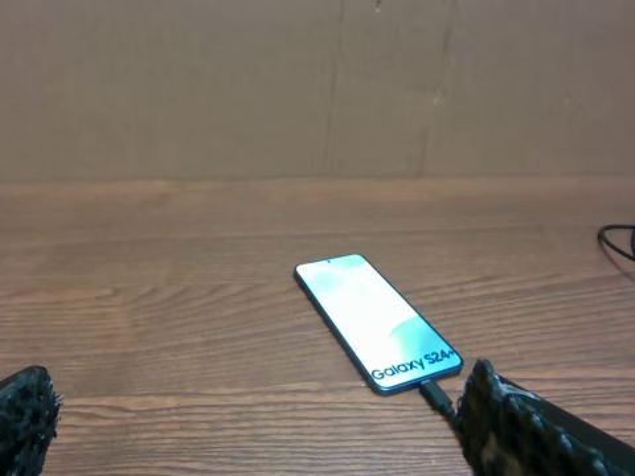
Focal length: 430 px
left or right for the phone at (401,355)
right
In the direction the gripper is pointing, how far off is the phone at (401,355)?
about 177 millimeters
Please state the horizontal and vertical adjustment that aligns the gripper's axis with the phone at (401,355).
101 millimeters to the right, 144 millimeters down
